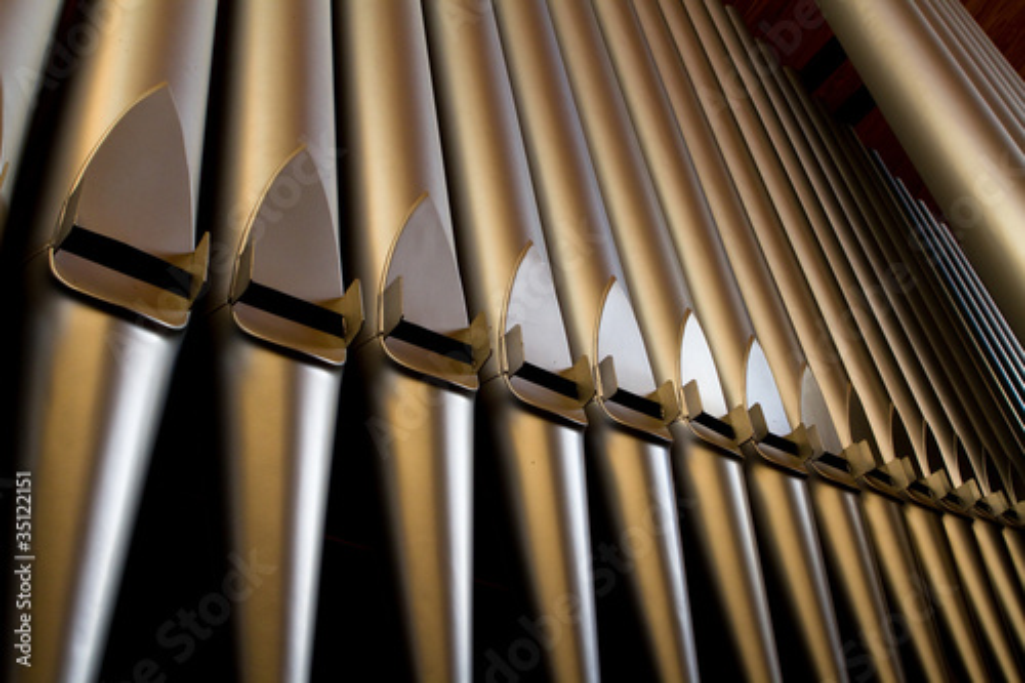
Wider than 0.03 meters? I mean the gold-toned pipe at 864,263.
a: No b: Yes
=> b
Find the distance between the gold-toned pipe at 864,263 and the camera.
a: 10.3 meters b: 5.1 meters c: 2.5 meters d: 1.3 meters
=> c
